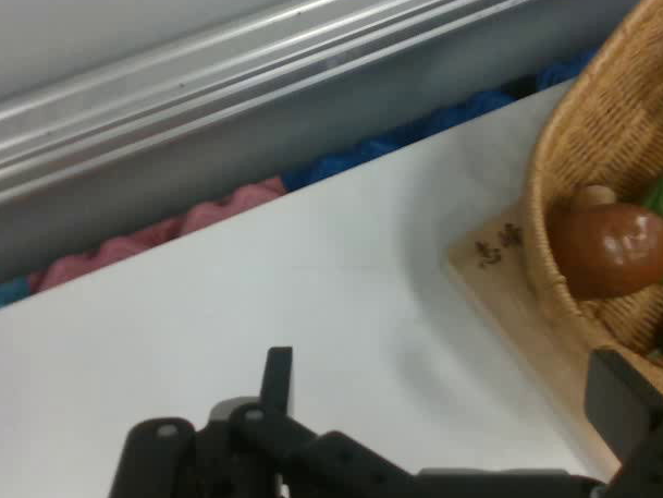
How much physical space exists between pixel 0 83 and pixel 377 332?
307mm

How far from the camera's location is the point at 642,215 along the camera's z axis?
0.40 m

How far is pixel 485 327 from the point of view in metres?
0.43

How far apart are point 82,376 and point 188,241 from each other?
0.11m

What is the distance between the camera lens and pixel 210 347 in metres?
0.42

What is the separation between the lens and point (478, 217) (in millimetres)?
461

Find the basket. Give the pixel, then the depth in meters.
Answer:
[599, 149], 0.465 meters

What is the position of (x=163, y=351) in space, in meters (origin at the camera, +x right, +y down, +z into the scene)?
(-0.107, 0.065, 0.419)

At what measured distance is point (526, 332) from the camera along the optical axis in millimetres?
428

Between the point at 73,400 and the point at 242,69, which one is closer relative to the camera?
the point at 73,400

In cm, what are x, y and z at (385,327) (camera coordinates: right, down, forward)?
(3.6, 5.1, 43.0)

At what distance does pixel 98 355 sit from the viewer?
1.368 feet

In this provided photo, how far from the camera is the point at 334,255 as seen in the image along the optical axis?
0.45 m

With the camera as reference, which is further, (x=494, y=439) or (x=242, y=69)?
(x=242, y=69)

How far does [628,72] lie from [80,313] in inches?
16.07

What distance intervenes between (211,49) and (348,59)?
108 millimetres

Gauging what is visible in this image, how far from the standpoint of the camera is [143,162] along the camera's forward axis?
0.55 m

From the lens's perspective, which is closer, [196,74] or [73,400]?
[73,400]
